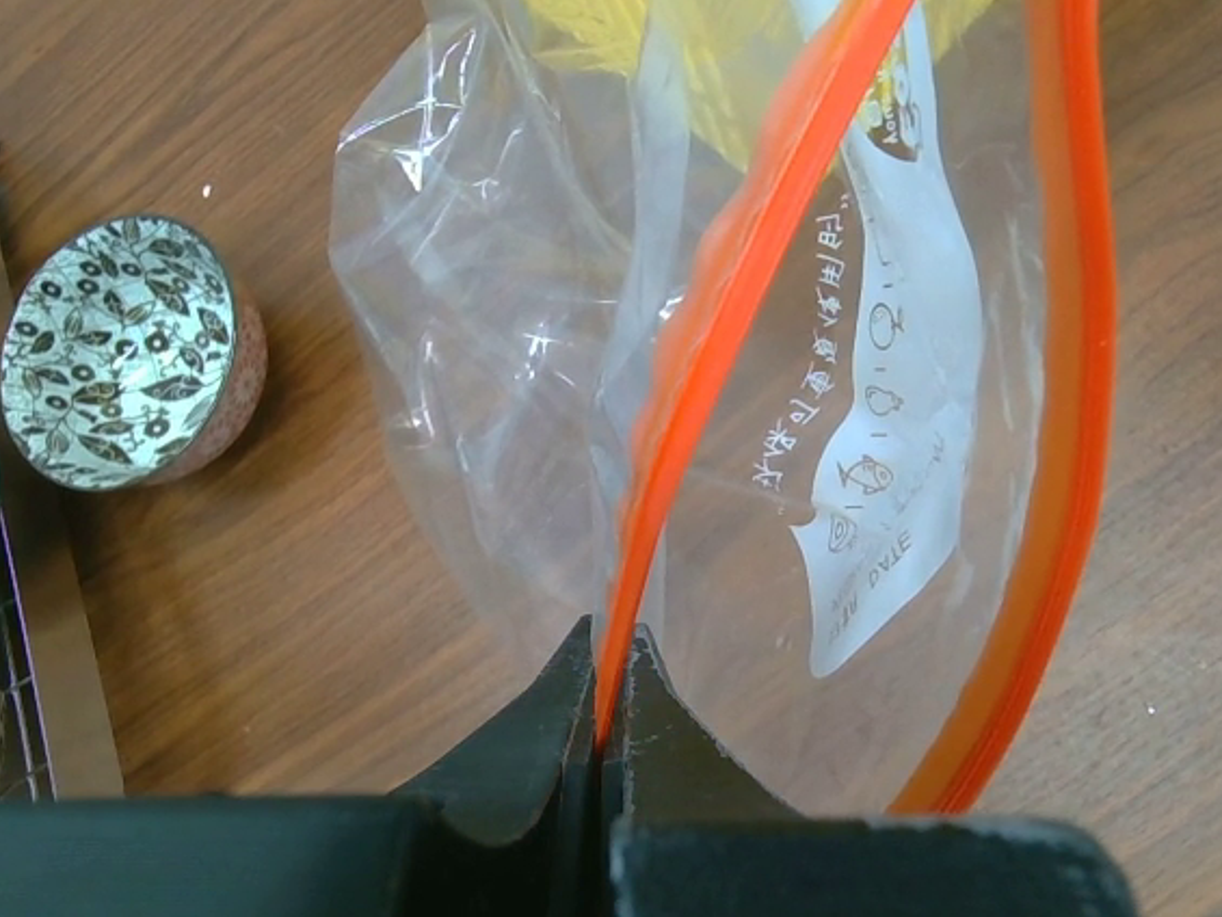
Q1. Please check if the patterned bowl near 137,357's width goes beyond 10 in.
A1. Nope.

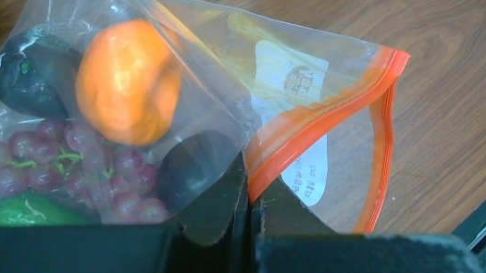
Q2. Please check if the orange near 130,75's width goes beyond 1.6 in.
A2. Yep.

